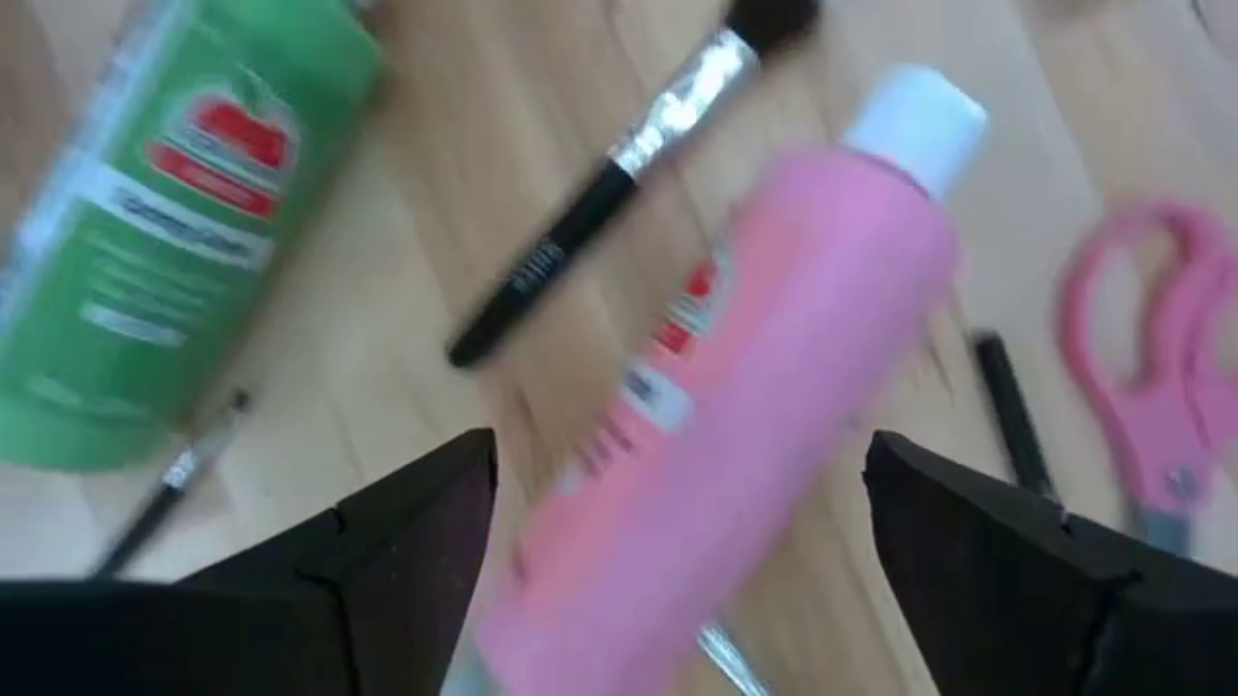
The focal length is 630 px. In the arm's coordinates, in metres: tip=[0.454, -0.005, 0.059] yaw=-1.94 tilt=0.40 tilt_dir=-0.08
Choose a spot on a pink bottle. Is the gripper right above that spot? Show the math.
Pink bottle: pixel (774, 368)
Spot straight below the gripper: (682, 441)
Error right in the image ≈ 0.018 m
Error up in the image ≈ 0.014 m
Image right, in the arm's axes = (cos(yaw), sin(yaw)) = (cos(-1.94), sin(-1.94)) = (-0.361, -0.933)
Image up, in the arm's axes = (-sin(yaw), cos(yaw)) = (0.933, -0.361)
Move = error right × image right + error up × image up = 0.018 × (-0.361, -0.933) + 0.014 × (0.933, -0.361) = (0.007, -0.022) m
Target = tip + move = (0.454, -0.005) + (0.007, -0.022) = (0.461, -0.027) m
Distance to move = √(0.007² + (-0.022)²) = 0.023 m
Lined up (within 0.02 m)? 0.023 ≥ 0.02, so no
